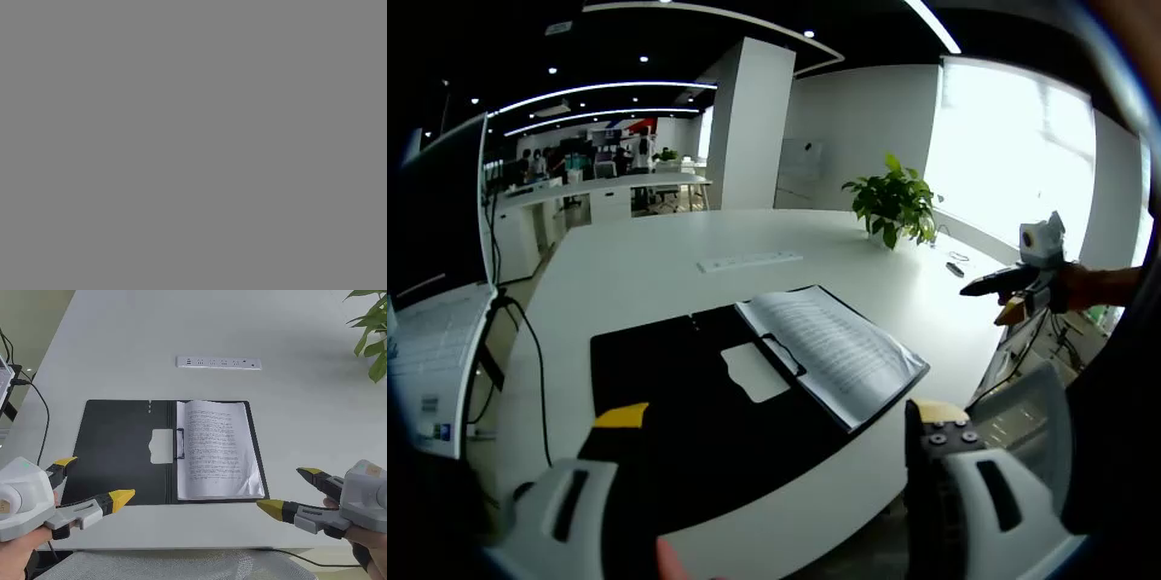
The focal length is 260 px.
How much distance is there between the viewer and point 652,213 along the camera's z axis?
3732 mm

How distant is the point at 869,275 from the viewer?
701mm

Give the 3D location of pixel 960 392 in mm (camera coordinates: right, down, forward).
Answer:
(308, 175, 323)

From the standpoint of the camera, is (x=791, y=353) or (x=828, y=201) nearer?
(x=791, y=353)

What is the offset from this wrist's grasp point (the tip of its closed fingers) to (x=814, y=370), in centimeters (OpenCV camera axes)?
(4.7, 5.6, 23.1)

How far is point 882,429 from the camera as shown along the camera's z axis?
27.2cm

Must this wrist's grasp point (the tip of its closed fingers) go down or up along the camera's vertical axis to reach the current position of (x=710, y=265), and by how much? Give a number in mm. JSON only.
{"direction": "up", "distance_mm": 120}

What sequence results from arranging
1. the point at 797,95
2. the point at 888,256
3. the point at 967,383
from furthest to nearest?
1. the point at 797,95
2. the point at 888,256
3. the point at 967,383

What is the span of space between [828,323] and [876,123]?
299.2 cm

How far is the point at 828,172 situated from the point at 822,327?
3.17 meters

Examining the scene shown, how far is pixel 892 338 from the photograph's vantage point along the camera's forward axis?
42.8 cm

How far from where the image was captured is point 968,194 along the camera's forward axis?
181.6cm

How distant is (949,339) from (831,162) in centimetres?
312.7

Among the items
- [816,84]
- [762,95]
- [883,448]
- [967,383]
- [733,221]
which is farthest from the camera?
[816,84]

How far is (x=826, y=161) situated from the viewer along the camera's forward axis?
3068 millimetres

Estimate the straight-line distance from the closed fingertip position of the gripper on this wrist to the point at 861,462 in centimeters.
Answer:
20.1

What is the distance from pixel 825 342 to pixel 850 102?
133.85 inches

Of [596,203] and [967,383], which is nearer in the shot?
[967,383]

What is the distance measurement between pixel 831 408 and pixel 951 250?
4.466 ft

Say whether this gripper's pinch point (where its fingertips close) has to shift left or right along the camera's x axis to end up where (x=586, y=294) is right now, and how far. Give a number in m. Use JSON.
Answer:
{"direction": "left", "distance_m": 0.416}

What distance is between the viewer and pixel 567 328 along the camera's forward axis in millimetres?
336

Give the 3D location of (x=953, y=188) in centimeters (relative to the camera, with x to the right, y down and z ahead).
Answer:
(172.8, -100.6, 193.7)

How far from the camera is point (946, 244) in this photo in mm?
1327

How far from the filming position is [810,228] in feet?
3.45

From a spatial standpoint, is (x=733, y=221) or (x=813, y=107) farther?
(x=813, y=107)

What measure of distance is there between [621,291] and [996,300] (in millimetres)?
1163

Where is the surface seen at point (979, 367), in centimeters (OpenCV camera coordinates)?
(40.8, 15.9, 37.9)
